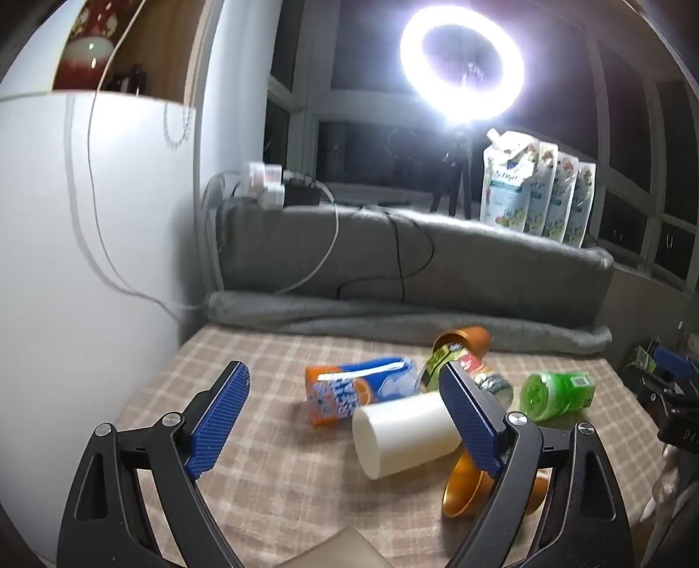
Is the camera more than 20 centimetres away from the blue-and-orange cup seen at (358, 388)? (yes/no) Yes
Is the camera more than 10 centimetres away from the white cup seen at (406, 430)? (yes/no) Yes
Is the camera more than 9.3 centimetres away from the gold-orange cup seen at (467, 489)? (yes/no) Yes
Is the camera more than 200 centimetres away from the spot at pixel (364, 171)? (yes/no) No
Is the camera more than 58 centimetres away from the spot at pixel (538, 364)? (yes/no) No
